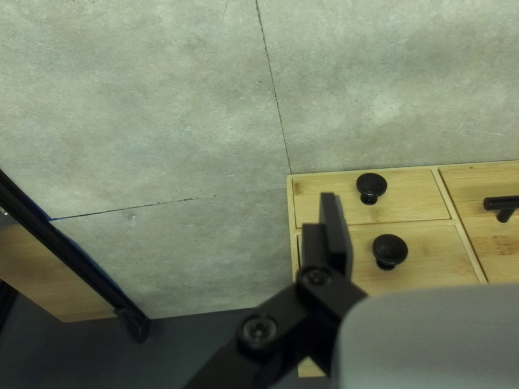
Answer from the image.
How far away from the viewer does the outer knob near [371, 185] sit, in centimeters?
38.5 centimeters
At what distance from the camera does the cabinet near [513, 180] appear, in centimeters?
41.5 centimeters
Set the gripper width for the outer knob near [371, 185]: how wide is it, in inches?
1.1 inches
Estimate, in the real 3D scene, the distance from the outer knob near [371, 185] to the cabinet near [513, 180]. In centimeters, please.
16.2 centimeters
